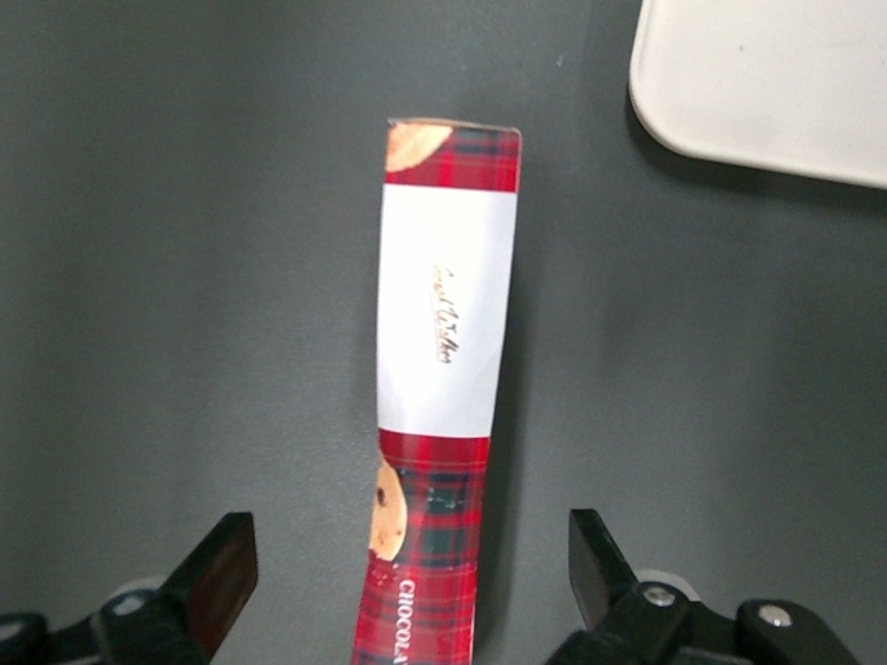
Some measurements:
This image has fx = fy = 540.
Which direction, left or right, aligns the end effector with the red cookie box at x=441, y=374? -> right
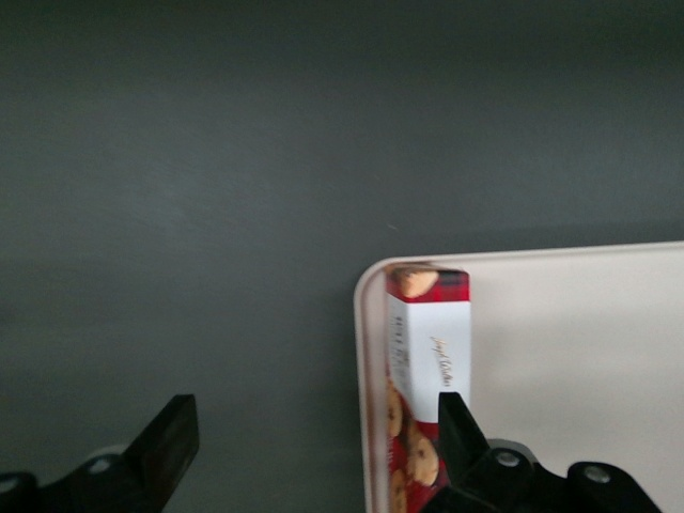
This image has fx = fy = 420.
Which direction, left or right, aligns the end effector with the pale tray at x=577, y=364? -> right
